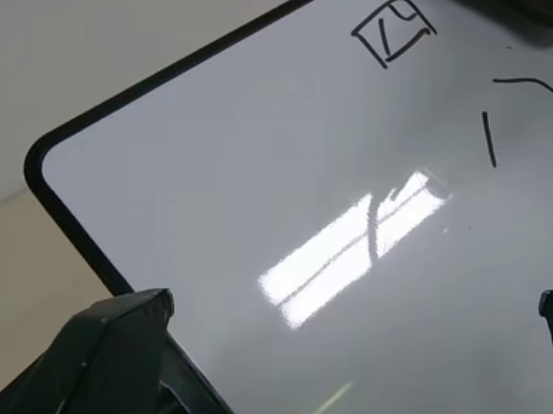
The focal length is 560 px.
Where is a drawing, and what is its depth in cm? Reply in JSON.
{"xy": [390, 30], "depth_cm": 20.8}
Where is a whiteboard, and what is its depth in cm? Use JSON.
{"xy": [356, 251], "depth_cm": 17.5}
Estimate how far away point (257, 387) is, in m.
0.156
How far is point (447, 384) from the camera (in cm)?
16.4
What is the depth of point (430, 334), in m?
0.169
